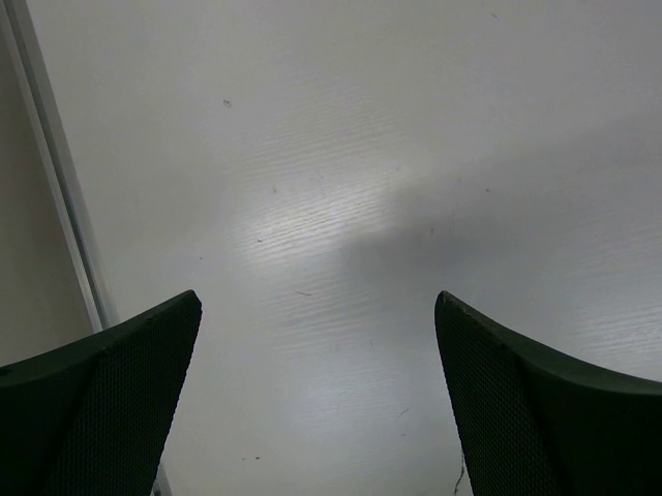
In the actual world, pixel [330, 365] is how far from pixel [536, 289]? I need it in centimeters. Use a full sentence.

Taking depth into account, pixel [330, 365] and pixel [536, 289] are 17.3 cm apart.

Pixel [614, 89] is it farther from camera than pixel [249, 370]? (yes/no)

No.

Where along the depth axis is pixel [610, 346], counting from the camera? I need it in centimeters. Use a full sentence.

Measured from the camera, pixel [610, 346] is 30.2 cm away.

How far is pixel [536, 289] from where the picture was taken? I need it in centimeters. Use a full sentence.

In camera coordinates, pixel [536, 289] has a depth of 30.7 cm.

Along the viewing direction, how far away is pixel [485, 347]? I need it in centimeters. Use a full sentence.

The camera depth at pixel [485, 347] is 9.8 cm.

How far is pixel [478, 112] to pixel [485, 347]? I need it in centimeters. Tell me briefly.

Straight-line distance, pixel [478, 112] to pixel [485, 347]: 25.2 cm.

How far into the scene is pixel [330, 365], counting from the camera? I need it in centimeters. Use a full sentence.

Relative to the camera, pixel [330, 365] sits at a depth of 34.1 cm.

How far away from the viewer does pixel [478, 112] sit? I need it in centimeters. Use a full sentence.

The distance between the lens and pixel [478, 112] is 30.3 cm.

